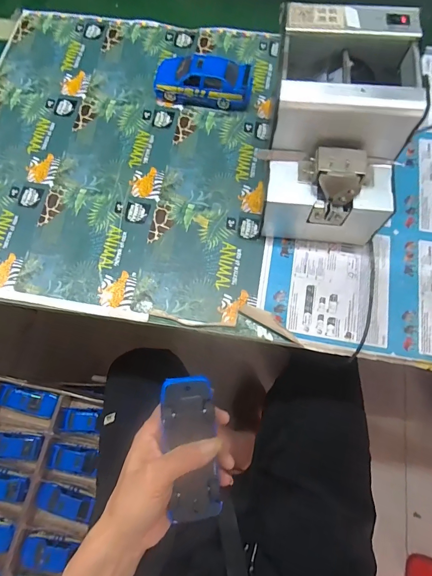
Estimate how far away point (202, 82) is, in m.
0.435
